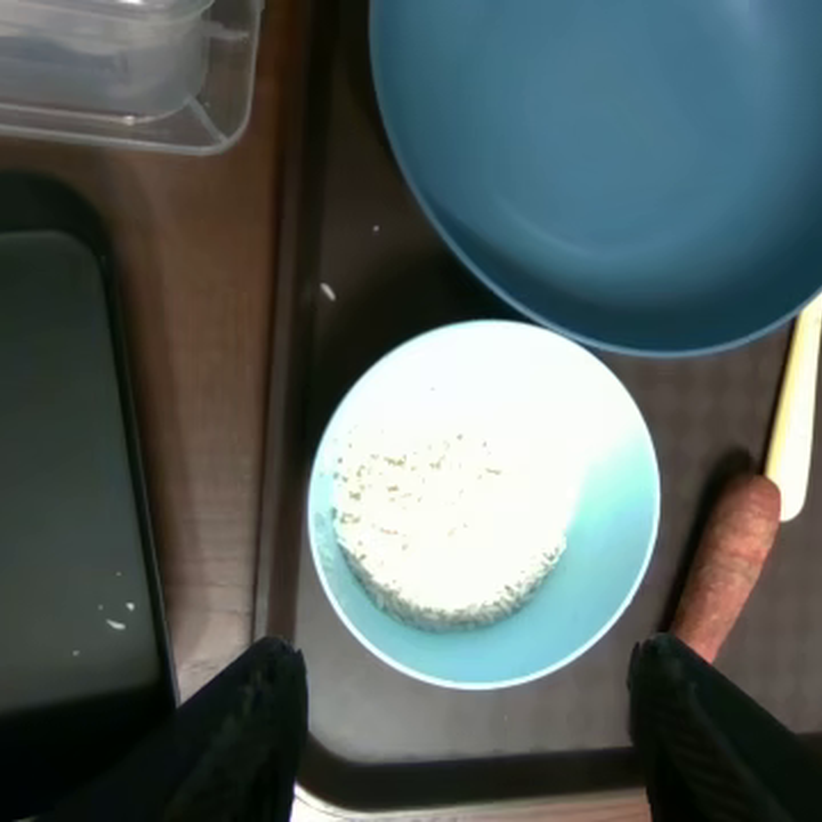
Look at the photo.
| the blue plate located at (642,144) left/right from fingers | right by 74 millimetres |
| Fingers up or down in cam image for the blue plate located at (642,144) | up |
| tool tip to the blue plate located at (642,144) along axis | 249 millimetres |
